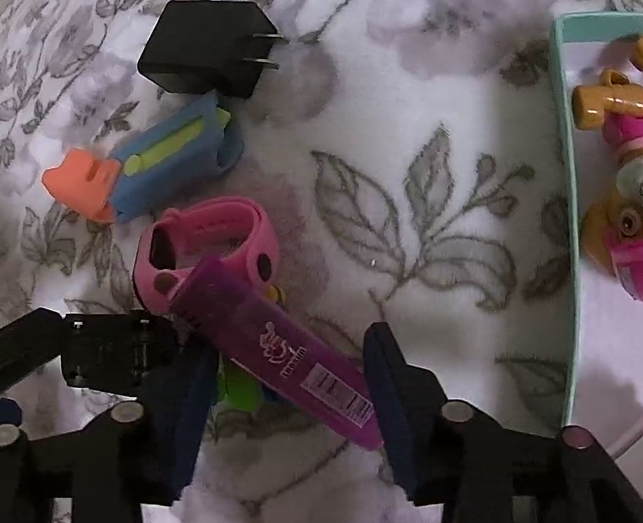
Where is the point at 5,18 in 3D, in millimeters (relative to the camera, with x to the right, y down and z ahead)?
(-407, -310, 356)

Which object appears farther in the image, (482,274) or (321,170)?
(321,170)

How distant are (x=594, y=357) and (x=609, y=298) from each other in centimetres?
1.9

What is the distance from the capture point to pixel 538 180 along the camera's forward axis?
0.402 ft

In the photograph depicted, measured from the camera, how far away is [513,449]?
0.233 feet

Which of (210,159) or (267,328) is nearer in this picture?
(267,328)

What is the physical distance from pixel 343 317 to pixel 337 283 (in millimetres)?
12

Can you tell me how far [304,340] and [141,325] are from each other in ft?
0.229

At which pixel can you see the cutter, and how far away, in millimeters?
(159, 161), 165 millimeters

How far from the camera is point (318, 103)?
0.516 feet

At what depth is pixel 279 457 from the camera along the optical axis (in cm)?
14.5

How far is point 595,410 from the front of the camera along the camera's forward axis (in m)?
0.105

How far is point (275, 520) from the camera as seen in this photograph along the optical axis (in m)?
0.141

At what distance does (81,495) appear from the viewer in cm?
5.2

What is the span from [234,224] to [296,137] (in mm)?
42

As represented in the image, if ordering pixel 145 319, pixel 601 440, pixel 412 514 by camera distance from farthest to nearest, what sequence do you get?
pixel 145 319 > pixel 412 514 > pixel 601 440

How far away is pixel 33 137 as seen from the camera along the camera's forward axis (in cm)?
22.4

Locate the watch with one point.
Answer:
[207, 249]

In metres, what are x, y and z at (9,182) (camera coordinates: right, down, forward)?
(-0.224, -0.053, 0.237)

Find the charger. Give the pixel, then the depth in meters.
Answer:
[207, 48], 0.152 meters
